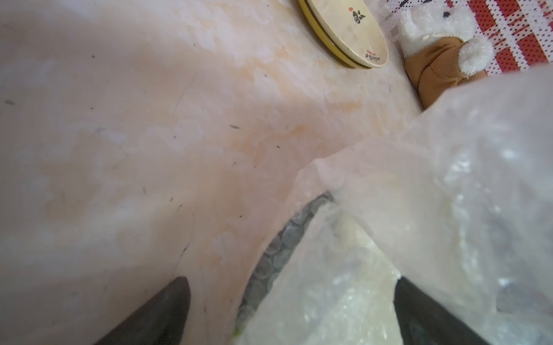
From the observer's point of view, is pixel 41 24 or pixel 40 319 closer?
pixel 40 319

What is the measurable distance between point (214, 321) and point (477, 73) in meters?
0.435

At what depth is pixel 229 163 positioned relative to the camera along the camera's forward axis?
0.125 meters

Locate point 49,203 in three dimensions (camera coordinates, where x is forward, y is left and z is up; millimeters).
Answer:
(82, 81, -10)

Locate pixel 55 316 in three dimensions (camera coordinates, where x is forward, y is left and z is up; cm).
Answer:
(7.6, 7.2, -4.4)

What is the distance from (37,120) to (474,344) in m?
0.164

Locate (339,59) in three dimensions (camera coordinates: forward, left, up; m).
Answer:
(0.230, -0.070, 0.117)

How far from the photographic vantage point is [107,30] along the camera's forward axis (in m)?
0.110

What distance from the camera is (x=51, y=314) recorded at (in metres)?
0.075

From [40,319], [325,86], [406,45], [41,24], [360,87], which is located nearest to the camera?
[40,319]

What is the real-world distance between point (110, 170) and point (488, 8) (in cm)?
64.3

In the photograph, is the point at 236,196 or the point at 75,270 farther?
the point at 236,196

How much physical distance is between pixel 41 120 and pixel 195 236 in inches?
2.83

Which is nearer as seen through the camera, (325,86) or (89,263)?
(89,263)

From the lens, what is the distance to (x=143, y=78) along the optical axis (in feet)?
0.370

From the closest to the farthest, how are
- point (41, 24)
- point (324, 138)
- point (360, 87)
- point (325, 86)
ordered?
1. point (41, 24)
2. point (324, 138)
3. point (325, 86)
4. point (360, 87)

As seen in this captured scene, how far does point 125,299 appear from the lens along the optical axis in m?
0.086

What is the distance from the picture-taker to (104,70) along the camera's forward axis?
0.104 m

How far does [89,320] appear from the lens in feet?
0.261

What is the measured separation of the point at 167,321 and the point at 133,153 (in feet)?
0.220

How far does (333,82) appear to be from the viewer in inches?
8.29

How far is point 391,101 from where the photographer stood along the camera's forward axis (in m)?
0.279

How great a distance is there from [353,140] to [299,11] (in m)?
0.135
